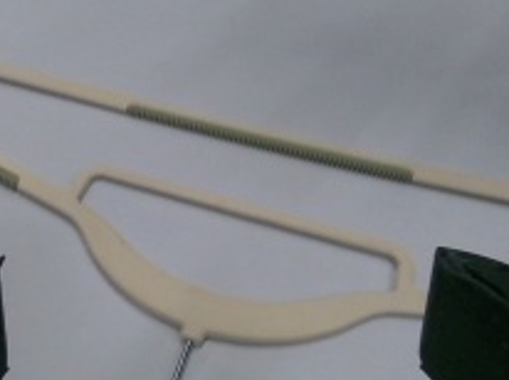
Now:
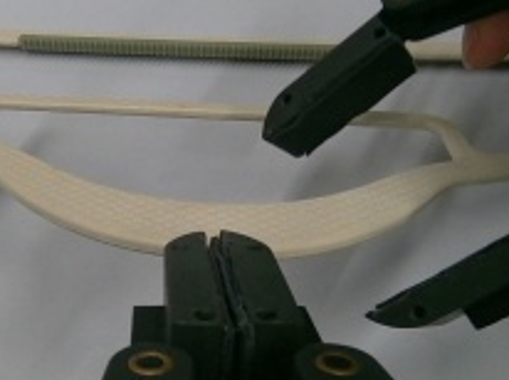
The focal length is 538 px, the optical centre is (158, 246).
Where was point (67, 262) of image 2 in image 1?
[137, 308]
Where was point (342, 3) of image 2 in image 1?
[368, 143]
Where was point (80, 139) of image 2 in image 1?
[154, 217]
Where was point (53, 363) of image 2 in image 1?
out of view
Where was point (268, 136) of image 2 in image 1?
moved
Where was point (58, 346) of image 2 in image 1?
[124, 374]
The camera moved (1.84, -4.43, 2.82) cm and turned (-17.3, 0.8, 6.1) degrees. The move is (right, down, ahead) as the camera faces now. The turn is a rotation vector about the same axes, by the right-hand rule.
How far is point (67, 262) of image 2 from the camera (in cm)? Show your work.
In image 1: (137, 308)
Lens distortion: small
With the camera's turn undone = (137, 308) rotated by (17.3, -0.8, -6.1) degrees = (127, 147)
Parallax in y = 147 - 262 = -115 px
Pixels from centre = 147 - 246 = -99 px
Depth = (focal length * move down - pixels from centre * move ahead) / parallax = (538 * (-4.43) - (-99) * 2.82) / (-115) = (-2383.34 - (-279.18)) / (-115) = -2104.16 / (-115) = 18.3 cm
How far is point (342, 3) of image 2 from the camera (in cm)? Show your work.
In image 1: (368, 143)
Lens distortion: small
With the camera's turn undone = (368, 143) rotated by (17.3, -0.8, -6.1) degrees = (361, -66)
Parallax in y = -66 - 3 = -69 px
Pixels from centre = -66 - 246 = -312 px
Depth = (focal length * move down - pixels from centre * move ahead) / parallax = (538 * (-4.43) - (-312) * 2.82) / (-69) = (-2383.34 - (-879.84)) / (-69) = -1503.5 / (-69) = 21.8 cm
